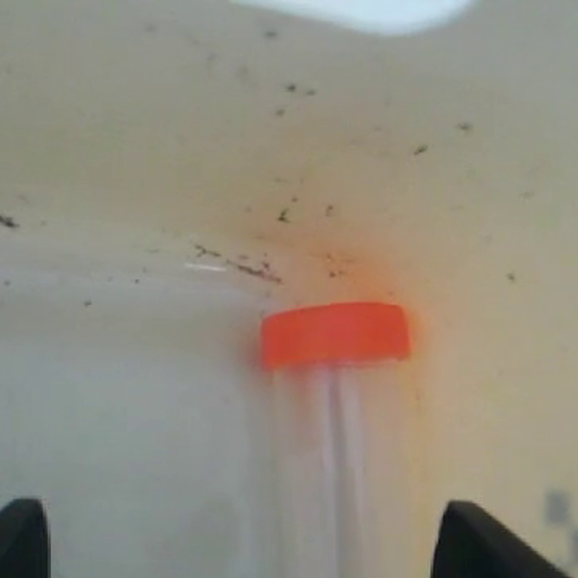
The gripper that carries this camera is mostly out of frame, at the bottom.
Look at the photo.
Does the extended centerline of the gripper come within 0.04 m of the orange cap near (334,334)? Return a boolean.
True
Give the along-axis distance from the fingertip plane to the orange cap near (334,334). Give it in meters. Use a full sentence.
Looking down the gripper's axis, the fingertips are behind the orange cap near (334,334) by 0.072 m.
